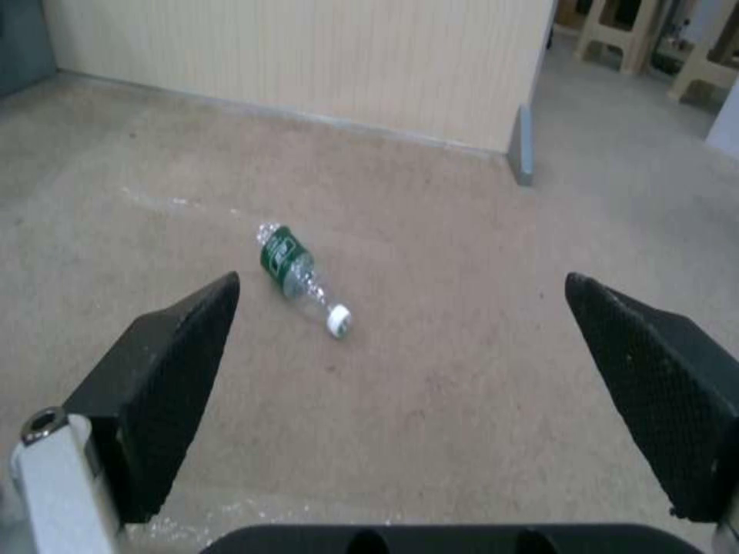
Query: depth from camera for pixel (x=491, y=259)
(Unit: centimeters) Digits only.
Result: 68.1
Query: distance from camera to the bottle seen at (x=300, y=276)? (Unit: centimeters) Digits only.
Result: 50.8
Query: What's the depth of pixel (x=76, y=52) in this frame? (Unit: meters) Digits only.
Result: 1.005
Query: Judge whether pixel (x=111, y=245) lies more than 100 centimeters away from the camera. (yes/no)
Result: no
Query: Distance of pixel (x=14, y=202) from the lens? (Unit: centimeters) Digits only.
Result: 60.4
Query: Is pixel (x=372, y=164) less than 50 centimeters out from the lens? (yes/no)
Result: no
